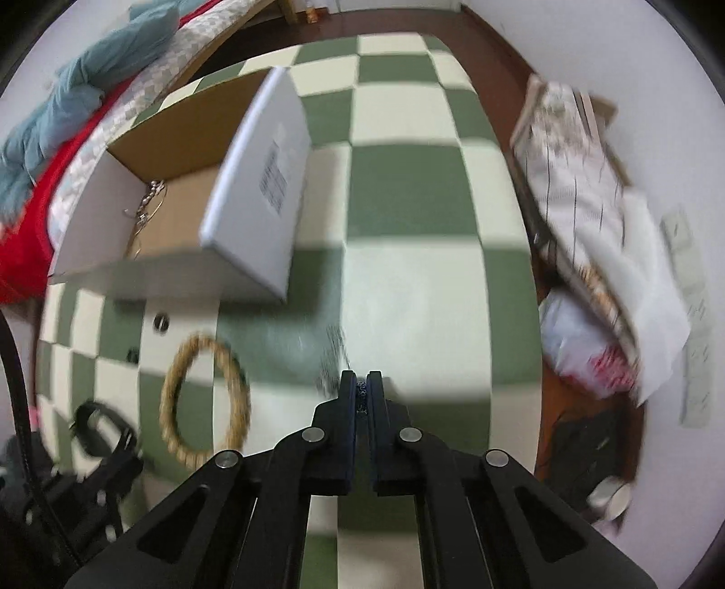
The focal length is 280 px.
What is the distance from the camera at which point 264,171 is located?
110 millimetres

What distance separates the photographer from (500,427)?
0.12 meters

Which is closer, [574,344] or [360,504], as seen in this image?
[360,504]

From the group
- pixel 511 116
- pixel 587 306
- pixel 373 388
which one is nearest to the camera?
pixel 373 388

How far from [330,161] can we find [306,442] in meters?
0.17

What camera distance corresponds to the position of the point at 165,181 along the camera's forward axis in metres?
0.19

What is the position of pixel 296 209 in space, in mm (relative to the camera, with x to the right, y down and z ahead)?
(-37, -57, 153)

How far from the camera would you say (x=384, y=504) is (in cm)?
11.6

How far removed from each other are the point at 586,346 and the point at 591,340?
0.047ft

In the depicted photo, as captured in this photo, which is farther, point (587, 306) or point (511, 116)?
point (511, 116)

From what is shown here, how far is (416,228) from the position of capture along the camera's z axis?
0.485 ft

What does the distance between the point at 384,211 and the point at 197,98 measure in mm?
147

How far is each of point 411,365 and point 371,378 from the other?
0.085 feet

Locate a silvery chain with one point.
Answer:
(147,200)

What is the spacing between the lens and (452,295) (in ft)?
0.45

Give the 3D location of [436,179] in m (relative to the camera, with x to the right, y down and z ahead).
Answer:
(0.046, -0.078, 0.154)

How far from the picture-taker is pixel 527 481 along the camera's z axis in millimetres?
49

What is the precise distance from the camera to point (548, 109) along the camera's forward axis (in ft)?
1.16
